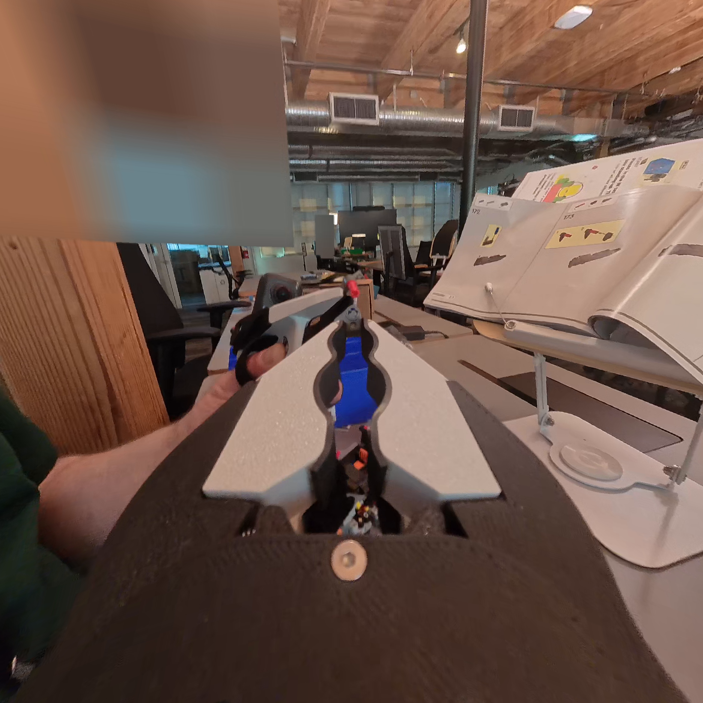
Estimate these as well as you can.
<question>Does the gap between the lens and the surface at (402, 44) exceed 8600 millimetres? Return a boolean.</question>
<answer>False</answer>
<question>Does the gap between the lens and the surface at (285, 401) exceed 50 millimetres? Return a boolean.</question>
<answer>True</answer>
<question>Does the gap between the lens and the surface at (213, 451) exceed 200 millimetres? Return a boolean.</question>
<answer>False</answer>
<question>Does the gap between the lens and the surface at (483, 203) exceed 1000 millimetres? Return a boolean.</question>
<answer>False</answer>
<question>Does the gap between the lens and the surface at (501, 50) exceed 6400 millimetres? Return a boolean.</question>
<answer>False</answer>
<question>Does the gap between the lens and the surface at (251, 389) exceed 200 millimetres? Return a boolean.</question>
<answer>False</answer>
